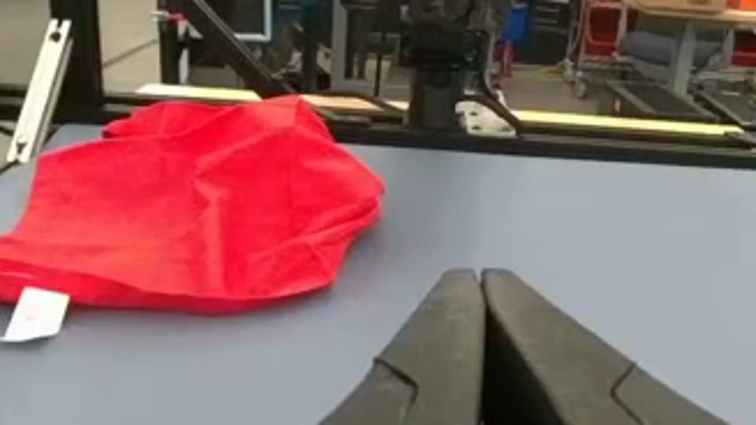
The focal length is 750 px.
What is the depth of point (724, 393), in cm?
39.7
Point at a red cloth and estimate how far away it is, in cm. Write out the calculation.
Location: (195, 213)
Edges: (23, 214), (379, 200)
Size in pixels = √((379 − 23)² + (214 − 200)²) = 356 px
Real size ≈ 23.5 cm
Distance = focal length × real size ÷ size in pixels = 750 × 23.5 ÷ 356 = 49.5 cm
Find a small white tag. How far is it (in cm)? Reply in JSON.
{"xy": [35, 319], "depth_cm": 41.0}
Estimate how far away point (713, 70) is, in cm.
362.3
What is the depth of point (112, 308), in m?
0.434
